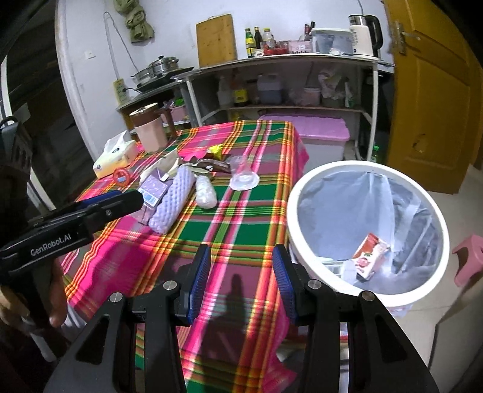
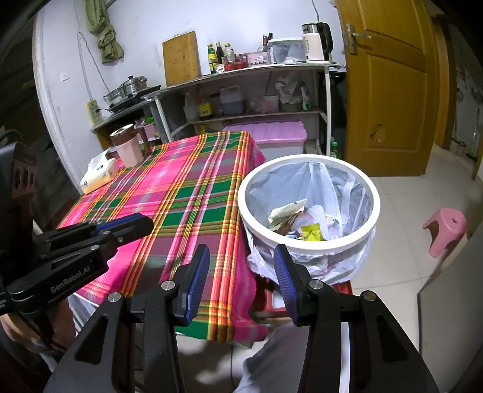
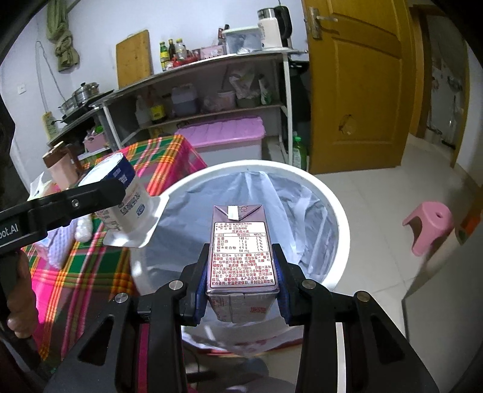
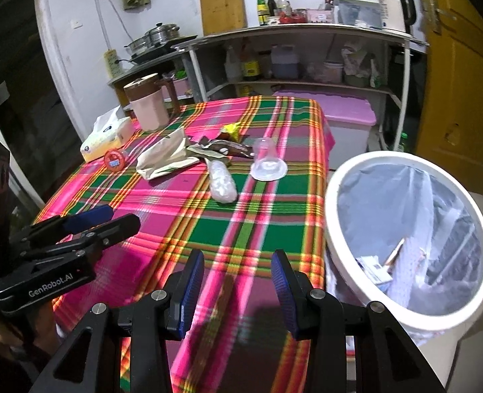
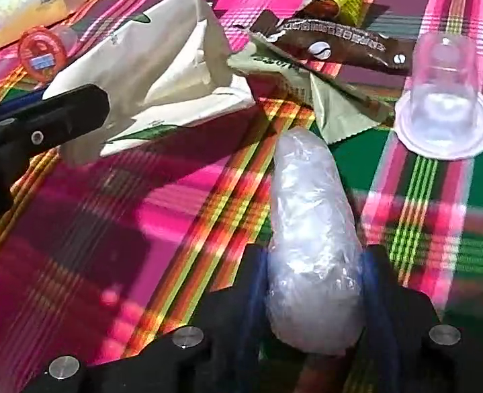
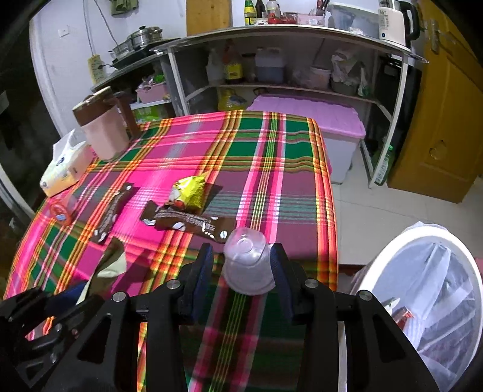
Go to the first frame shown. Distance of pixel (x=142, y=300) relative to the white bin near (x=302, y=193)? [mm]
226 millimetres
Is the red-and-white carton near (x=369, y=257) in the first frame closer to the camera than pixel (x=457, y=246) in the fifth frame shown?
no
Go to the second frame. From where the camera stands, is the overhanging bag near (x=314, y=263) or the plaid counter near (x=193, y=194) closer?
the overhanging bag
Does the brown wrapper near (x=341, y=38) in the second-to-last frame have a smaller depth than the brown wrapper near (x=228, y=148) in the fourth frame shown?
yes
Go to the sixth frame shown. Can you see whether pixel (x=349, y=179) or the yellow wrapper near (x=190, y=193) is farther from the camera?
pixel (x=349, y=179)
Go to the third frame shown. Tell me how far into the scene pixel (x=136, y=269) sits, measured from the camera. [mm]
160 millimetres
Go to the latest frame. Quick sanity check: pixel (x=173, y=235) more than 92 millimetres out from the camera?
yes
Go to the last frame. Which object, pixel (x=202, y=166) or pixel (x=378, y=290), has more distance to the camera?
pixel (x=202, y=166)
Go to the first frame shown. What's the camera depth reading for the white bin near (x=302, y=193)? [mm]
244 millimetres
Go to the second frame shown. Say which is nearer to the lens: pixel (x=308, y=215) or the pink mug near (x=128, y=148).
pixel (x=308, y=215)
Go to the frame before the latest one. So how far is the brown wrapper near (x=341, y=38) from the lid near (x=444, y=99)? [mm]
64 millimetres
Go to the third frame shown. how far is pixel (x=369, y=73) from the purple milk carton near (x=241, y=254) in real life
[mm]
1149 millimetres
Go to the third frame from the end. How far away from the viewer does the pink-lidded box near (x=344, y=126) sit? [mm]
775 millimetres
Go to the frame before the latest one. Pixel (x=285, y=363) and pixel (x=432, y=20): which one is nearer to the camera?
pixel (x=285, y=363)
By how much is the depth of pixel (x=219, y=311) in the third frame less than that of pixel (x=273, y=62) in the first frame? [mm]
665 millimetres
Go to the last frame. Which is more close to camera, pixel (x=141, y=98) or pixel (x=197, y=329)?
pixel (x=197, y=329)
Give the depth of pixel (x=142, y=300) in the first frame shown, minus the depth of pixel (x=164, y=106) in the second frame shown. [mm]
-978 millimetres
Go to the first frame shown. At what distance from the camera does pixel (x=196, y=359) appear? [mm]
114 millimetres
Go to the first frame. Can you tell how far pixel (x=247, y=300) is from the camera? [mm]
154 millimetres
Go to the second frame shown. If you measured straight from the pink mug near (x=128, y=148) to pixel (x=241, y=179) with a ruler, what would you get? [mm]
402 millimetres
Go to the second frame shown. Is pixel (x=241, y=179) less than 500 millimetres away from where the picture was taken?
yes
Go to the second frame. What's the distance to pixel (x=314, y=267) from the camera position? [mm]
227 millimetres
